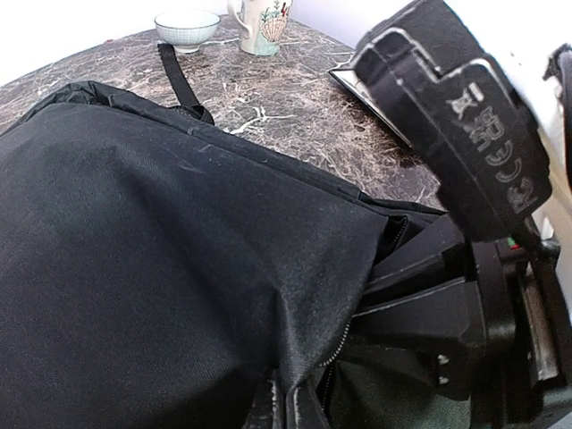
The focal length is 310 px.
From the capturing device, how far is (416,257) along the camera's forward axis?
0.352ft

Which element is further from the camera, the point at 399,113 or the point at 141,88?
the point at 141,88

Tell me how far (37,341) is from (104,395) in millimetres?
35

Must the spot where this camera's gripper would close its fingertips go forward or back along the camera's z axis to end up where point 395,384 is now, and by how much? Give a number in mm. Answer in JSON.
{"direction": "forward", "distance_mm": 27}

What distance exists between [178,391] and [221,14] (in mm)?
765

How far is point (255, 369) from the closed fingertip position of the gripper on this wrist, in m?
0.011

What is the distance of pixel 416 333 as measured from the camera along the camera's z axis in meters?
0.086

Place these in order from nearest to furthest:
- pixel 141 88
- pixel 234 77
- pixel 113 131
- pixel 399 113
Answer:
pixel 399 113, pixel 113 131, pixel 141 88, pixel 234 77

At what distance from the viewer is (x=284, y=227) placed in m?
0.122

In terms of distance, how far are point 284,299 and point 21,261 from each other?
0.371 ft

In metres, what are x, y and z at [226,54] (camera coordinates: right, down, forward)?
(-0.090, -0.278, 0.477)

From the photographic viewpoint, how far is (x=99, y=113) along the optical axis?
0.172m

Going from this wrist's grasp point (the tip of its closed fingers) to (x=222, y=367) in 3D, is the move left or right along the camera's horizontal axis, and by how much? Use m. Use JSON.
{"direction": "left", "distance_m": 0.022}

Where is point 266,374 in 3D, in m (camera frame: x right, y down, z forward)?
(-0.003, 0.047, 0.083)

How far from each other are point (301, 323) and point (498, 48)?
84 millimetres

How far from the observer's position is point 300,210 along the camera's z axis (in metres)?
0.138

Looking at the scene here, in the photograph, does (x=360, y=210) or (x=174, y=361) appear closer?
(x=174, y=361)

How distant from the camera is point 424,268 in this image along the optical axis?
0.333ft

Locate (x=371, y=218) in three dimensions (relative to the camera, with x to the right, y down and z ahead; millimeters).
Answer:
(49, 2, 158)

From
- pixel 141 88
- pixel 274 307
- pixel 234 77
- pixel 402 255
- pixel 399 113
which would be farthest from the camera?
pixel 234 77

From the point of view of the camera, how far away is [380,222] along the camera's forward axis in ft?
0.518

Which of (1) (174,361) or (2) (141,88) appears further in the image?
(2) (141,88)

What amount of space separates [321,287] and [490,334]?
58 millimetres

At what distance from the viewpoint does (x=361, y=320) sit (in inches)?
4.27

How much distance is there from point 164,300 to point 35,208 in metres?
0.078

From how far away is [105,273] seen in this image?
0.345 feet

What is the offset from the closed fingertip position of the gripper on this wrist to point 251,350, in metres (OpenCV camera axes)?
(-0.011, -0.009, 0.003)
